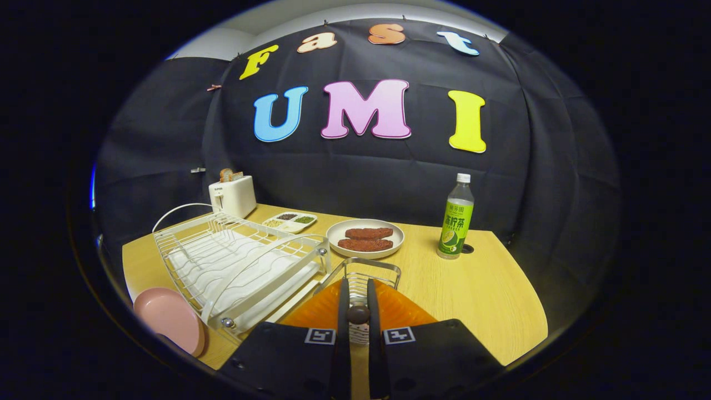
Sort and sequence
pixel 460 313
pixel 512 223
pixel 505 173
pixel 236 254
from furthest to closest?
pixel 512 223 → pixel 505 173 → pixel 236 254 → pixel 460 313

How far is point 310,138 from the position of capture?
678mm

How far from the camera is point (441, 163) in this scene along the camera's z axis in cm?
60.6

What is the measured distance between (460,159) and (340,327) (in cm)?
69.9

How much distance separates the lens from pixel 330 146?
2.209 feet

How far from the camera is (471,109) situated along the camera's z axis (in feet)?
1.685

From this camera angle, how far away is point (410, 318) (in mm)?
81

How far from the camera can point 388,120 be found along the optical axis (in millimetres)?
595

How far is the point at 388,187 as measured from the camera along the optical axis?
672 mm

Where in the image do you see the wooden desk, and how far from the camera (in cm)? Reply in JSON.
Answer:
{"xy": [477, 289], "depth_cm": 25.4}

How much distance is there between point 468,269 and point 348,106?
724 millimetres

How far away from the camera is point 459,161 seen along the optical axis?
0.591 m

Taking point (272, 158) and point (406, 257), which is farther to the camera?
point (272, 158)

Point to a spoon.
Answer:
(358,314)

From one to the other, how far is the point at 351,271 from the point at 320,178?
1.638ft

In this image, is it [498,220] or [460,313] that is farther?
[498,220]

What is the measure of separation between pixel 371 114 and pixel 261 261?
2.134 feet

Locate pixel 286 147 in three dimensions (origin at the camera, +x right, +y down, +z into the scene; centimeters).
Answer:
(-32.8, -30.1, 71.2)

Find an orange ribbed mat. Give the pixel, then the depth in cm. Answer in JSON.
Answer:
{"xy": [400, 311], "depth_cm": 9.0}

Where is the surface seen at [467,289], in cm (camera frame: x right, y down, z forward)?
(19.5, 17.3, 25.8)
